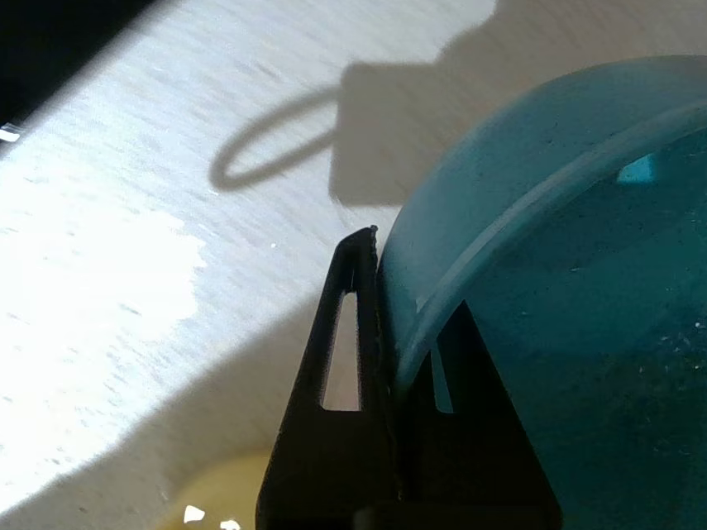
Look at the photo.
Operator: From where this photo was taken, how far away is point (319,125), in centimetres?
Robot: Point (319,125) is at a depth of 24.8 centimetres.
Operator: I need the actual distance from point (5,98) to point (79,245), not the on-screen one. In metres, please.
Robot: Point (5,98) and point (79,245) are 0.070 metres apart.
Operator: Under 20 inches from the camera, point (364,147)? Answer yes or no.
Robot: Yes
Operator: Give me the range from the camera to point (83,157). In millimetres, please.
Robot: The range from the camera to point (83,157) is 241 millimetres.
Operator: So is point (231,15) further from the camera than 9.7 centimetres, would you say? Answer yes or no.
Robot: Yes
